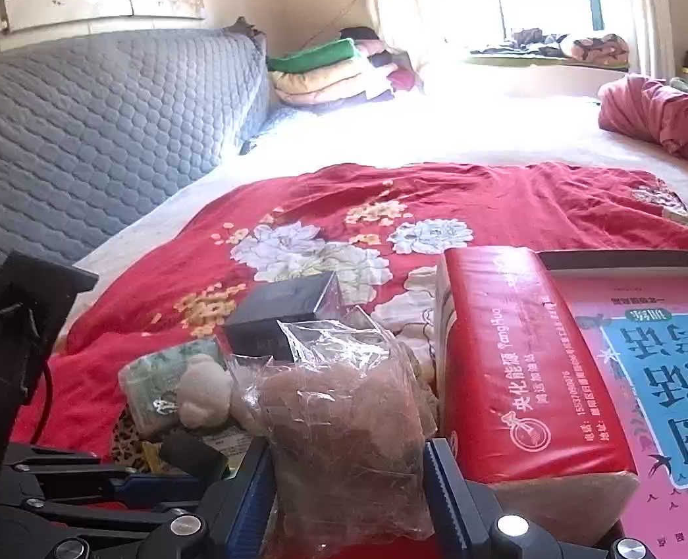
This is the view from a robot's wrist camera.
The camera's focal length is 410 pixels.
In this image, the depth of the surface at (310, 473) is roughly 10.6 centimetres.
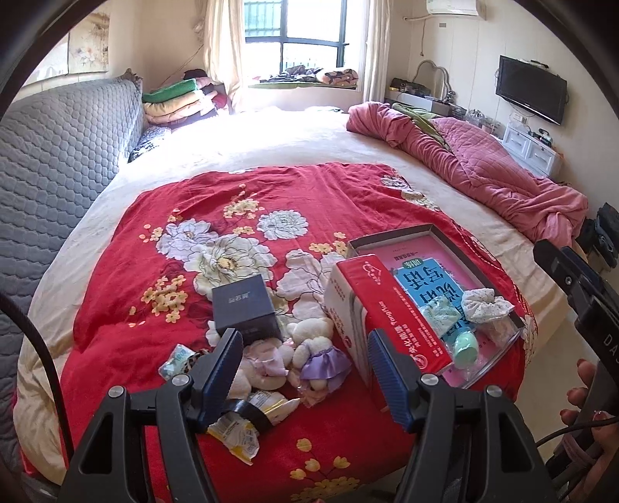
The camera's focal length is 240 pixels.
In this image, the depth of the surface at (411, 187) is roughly 66.8 centimetres.
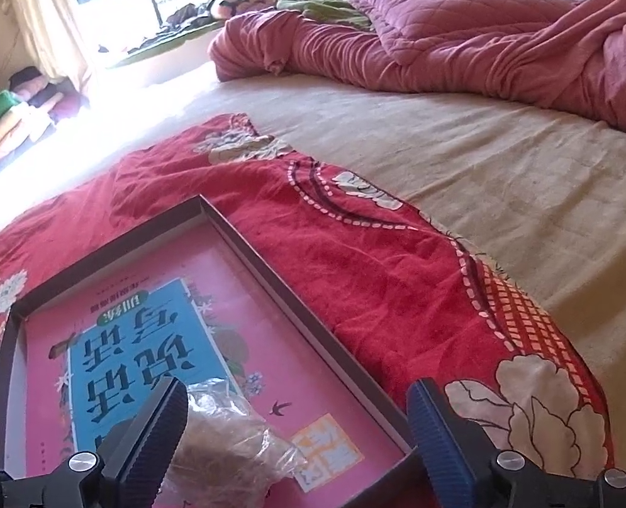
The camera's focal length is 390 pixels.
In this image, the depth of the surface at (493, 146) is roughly 35.8 centimetres.
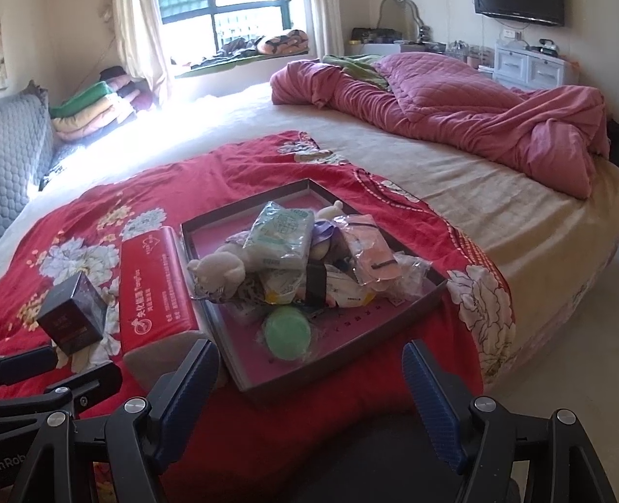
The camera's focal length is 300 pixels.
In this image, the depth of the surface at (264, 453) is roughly 21.4 centimetres.
